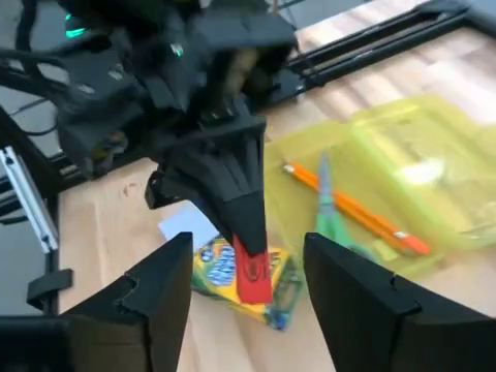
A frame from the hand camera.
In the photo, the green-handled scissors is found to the right of the gripper.
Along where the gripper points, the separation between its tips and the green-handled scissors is 24.3 cm.
